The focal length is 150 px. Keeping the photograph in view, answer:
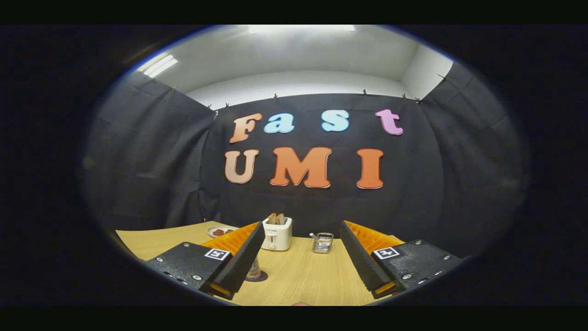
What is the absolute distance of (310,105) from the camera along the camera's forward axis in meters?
1.07

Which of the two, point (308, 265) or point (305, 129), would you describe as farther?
point (305, 129)

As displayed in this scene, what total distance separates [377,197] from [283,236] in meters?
0.66

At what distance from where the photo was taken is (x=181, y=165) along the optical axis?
0.96 m

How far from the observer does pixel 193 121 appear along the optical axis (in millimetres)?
1059

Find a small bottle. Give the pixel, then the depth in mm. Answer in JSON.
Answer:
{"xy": [254, 270], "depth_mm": 373}

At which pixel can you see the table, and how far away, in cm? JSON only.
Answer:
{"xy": [298, 280], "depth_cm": 39.3}

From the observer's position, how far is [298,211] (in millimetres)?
986

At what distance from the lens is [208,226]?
89.1cm

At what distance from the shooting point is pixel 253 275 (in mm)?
372

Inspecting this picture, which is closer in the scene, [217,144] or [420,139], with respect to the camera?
[420,139]

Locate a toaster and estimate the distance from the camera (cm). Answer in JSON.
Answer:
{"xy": [276, 232], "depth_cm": 65.7}

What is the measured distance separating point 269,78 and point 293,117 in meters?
0.89

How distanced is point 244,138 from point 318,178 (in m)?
0.70

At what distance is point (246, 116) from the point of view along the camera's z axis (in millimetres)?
1188

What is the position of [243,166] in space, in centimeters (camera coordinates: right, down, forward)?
(-42.7, -4.5, 112.5)

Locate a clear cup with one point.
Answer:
(322, 242)

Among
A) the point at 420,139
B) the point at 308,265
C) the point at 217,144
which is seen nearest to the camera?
the point at 308,265

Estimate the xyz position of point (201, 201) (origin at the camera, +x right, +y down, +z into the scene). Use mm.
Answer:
(-850, 298, 1111)

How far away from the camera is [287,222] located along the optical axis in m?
0.80

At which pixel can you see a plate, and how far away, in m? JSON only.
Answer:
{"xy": [220, 231], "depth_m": 0.821}

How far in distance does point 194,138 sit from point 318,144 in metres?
1.07
